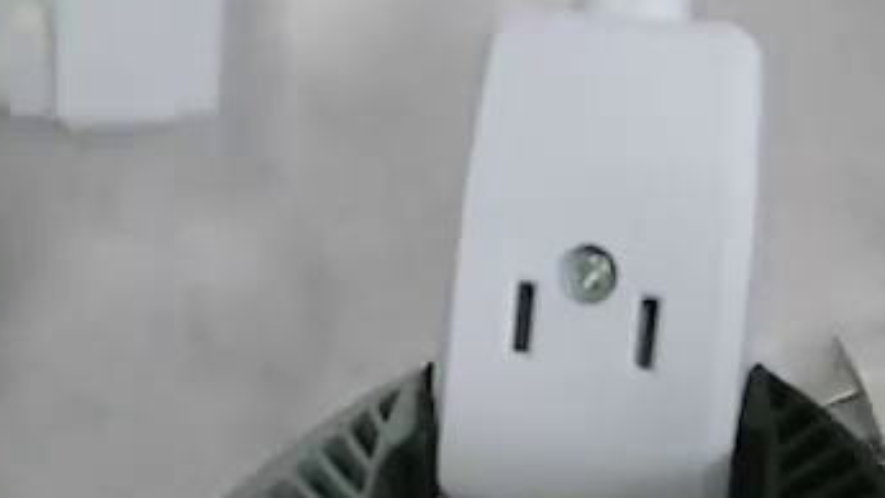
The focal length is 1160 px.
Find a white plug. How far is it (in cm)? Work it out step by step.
Location: (591, 370)
Opposite edges: (462, 218), (752, 256)
Size in the image = √((752 - 462)² + (256 - 218)²) = 292 px
True size ≈ 2.7 cm
Distance = focal length · true size / size in the image = 1160 · 2.7 / 292 = 10.7 cm
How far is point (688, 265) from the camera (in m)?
0.105
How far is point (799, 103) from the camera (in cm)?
16.3
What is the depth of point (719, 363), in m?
0.105
